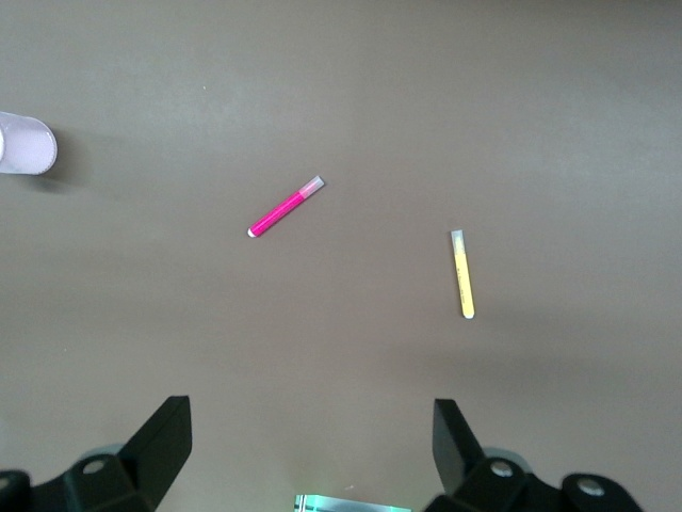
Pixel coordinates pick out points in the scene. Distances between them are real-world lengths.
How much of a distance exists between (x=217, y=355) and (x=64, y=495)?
586mm

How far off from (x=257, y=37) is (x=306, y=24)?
71 millimetres

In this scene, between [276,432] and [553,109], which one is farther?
[276,432]

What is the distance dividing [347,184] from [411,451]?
443 mm

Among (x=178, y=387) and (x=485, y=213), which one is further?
(x=178, y=387)

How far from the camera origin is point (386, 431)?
66.7 centimetres

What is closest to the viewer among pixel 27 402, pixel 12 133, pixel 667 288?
pixel 12 133

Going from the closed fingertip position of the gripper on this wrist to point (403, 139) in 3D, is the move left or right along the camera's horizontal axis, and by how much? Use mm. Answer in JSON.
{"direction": "right", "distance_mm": 96}

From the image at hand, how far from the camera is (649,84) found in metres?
0.557

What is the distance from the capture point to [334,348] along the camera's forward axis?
2.121 feet

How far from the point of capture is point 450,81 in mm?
569

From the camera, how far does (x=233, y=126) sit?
59.5cm

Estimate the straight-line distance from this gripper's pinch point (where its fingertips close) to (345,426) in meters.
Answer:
0.549

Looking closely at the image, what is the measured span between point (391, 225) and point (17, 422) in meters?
0.714

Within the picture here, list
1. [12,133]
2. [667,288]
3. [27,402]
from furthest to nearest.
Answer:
[27,402] > [667,288] > [12,133]

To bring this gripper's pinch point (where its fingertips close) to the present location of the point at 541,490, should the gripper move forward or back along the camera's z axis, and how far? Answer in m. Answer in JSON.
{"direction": "back", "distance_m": 0.061}

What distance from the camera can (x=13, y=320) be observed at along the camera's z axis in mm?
666

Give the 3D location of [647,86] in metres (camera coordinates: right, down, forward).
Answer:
(0.414, -0.233, 0.557)

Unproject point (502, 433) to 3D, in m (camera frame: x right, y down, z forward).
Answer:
(0.254, 0.282, 0.657)

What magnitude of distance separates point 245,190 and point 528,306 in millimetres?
457

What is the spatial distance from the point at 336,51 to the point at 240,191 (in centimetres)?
23.9

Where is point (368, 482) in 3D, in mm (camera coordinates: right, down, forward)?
(41, 376, 685)

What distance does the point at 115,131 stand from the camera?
604 mm

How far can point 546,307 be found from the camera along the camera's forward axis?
2.024 ft

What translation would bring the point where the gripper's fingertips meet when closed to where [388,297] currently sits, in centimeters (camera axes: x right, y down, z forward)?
(7.9, 0.0, 46.3)

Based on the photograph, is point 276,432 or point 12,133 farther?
point 276,432

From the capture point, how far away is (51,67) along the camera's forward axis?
59.3cm
